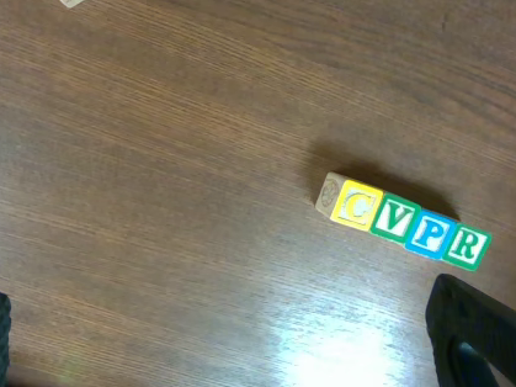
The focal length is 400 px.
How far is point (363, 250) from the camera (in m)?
0.309
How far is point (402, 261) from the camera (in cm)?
31.4
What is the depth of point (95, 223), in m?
0.286
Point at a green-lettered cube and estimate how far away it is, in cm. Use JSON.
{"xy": [398, 210], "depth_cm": 27.0}
